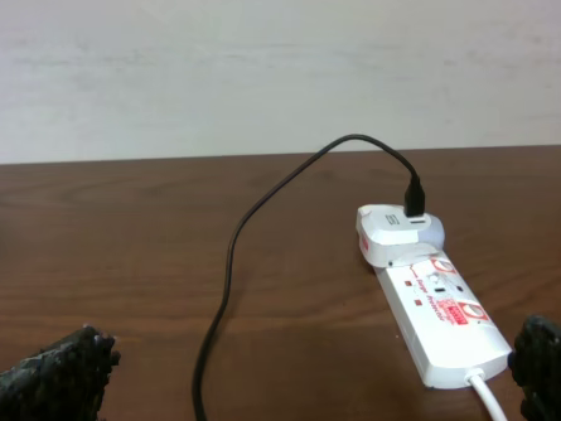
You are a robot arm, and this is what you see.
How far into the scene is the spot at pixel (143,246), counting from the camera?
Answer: It's about 42.7 cm away.
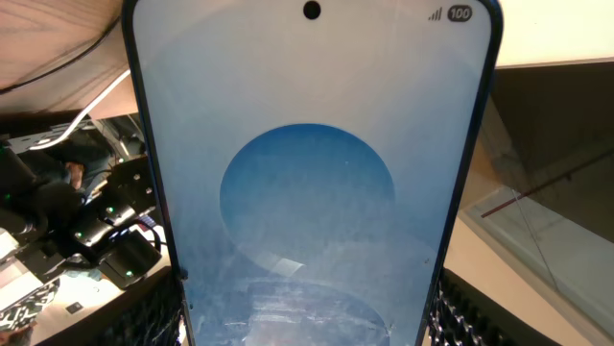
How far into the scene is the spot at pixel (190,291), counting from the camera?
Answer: It's about 9.0 cm away.
